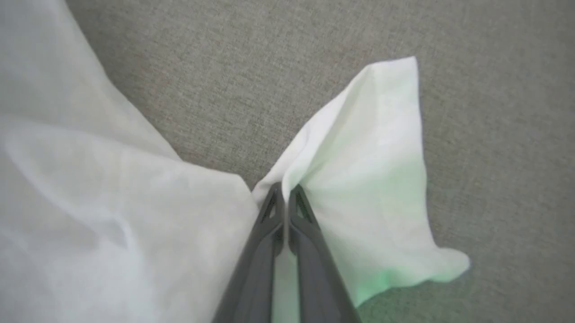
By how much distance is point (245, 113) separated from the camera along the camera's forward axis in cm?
9.7

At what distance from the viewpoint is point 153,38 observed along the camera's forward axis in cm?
9.9

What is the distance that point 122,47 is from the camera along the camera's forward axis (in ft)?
0.324

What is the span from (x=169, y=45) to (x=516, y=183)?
0.171 m

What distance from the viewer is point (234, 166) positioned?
9.4 centimetres

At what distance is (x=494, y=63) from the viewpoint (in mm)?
101

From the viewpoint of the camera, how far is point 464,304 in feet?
0.299

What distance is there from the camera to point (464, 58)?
0.327ft

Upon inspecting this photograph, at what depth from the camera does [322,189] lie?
9.4 centimetres

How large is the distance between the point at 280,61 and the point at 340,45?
28 millimetres

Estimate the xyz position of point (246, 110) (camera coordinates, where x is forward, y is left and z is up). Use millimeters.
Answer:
(97, 17, 22)

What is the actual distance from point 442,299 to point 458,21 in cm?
12.8

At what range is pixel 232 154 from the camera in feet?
0.310

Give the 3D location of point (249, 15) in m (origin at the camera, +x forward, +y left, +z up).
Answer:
(0.101, 0.016, 0.067)

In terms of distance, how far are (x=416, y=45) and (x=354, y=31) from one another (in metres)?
0.029

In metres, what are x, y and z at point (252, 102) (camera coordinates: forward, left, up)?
(0.097, 0.014, 0.026)

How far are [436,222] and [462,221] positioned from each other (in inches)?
0.47

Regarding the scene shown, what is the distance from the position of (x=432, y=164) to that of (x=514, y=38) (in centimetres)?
8.3
